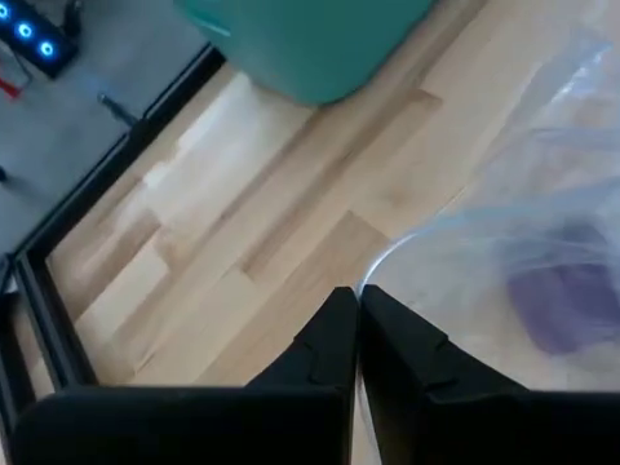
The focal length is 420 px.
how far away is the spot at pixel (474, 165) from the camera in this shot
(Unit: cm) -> The spot at pixel (474, 165) sits about 25.9 centimetres away.
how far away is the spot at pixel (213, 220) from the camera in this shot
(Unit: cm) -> The spot at pixel (213, 220) sits about 33.0 centimetres away.
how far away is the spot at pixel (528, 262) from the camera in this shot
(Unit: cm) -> The spot at pixel (528, 262) sits about 21.6 centimetres away.
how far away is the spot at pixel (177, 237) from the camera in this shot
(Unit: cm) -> The spot at pixel (177, 237) sits about 33.9 centimetres away.
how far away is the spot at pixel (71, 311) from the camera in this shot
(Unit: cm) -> The spot at pixel (71, 311) sits about 35.4 centimetres away.
